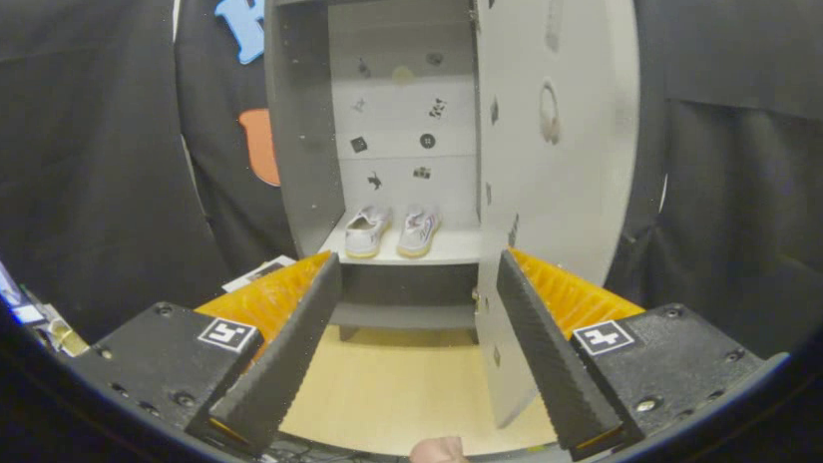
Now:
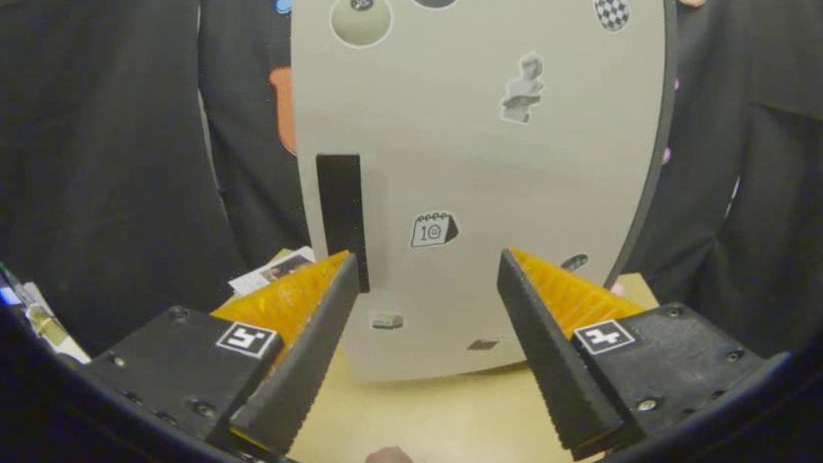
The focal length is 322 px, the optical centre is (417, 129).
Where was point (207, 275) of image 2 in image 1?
[200, 288]
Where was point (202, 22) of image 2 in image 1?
[177, 72]
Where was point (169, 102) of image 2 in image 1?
[157, 142]
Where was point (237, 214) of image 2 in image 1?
[223, 236]
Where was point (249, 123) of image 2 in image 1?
[225, 157]
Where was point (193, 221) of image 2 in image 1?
[185, 243]
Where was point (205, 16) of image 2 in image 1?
[179, 66]
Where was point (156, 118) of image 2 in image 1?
[147, 156]
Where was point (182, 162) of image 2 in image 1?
[172, 193]
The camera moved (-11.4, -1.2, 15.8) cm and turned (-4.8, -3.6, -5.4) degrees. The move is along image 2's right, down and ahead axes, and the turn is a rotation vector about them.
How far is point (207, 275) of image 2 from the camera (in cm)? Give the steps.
Same point in image 1: (200, 288)
Lens distortion: too large to triangulate
Estimated depth ≈ 80.7 cm
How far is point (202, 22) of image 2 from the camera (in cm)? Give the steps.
Same point in image 1: (177, 72)
Lens distortion: too large to triangulate
Estimated depth ≈ 81.6 cm
